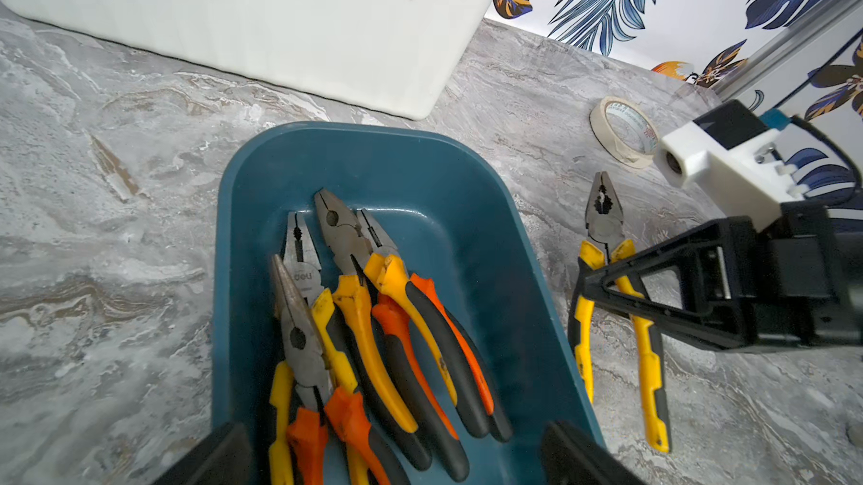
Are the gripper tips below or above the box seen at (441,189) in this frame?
In the frame, the gripper tips are below the box seen at (441,189).

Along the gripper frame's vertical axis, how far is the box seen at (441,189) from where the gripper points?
Shift 2.8cm up.

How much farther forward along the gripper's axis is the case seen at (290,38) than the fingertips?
Around 20.1cm to go.

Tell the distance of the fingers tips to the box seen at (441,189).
The gap is 16.9cm.

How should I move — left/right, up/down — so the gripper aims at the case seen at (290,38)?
Adjust 7.3cm to the left and 11.6cm up.

